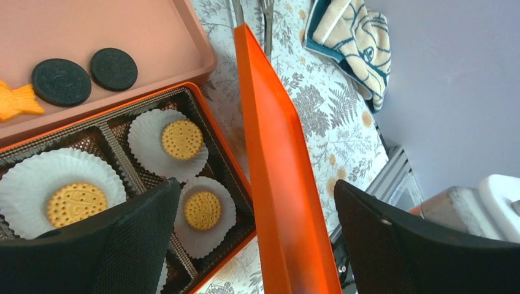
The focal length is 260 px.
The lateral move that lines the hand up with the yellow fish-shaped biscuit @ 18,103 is 20.9 centimeters to the left.
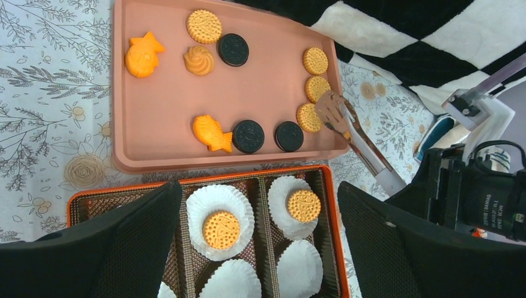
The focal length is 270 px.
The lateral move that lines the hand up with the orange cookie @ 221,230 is 5.3 centimeters to the left.
